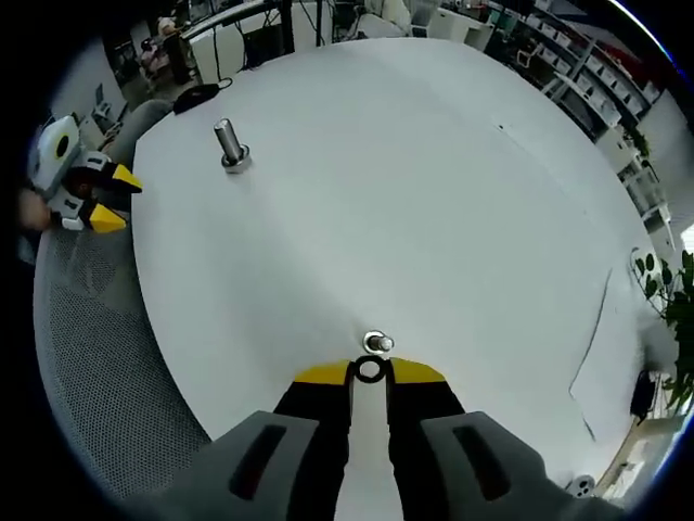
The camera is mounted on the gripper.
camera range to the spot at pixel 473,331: 0.188 m.
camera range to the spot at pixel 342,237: 0.211 m.
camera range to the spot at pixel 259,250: 0.202 m.
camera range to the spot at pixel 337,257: 0.204 m.
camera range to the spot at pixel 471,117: 0.307 m.
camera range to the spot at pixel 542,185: 0.269 m.
